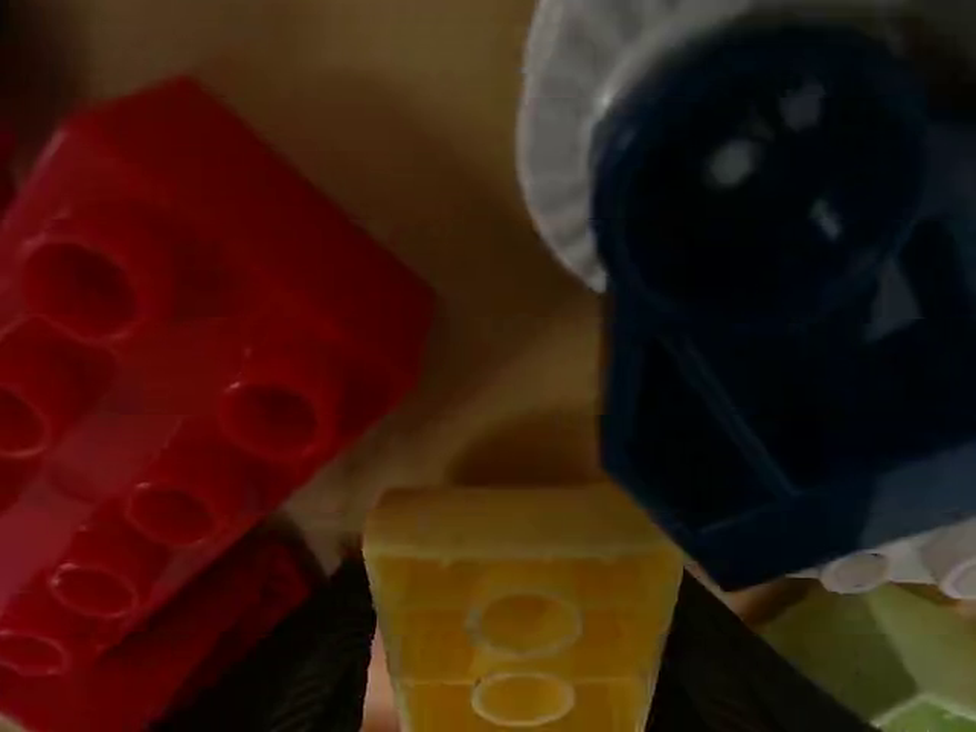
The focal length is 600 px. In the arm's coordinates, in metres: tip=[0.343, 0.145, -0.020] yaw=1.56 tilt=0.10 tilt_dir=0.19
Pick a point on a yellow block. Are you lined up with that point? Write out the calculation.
Yellow block: at (526, 612)
Where the gripper would land: (504, 587)
Offset right in the image ≈ 0.003 m
Offset up in the image ≈ 0.018 m (measured parallel to the ground, though from here the point appears below the landing spot)
Image right, in the arm's axes = (cos(yaw), sin(yaw)) = (cos(1.56), sin(1.56)) = (0.011, 1.000)
Image up, in the arm's axes = (-sin(yaw), cos(yaw)) = (-1.000, 0.011)
Move = offset right * image right + offset up * image up = 0.003 * (0.011, 1.000) + 0.018 * (-1.000, 0.011) = (-0.018, 0.003) m
Target = tip + move = (0.343, 0.145) + (-0.018, 0.003) = (0.325, 0.148) m
Distance to move = sqrt((-0.018)^2 + 0.003^2) = 0.018 m
Lined up (within 0.02 m)? 0.018 < 0.02, so yes
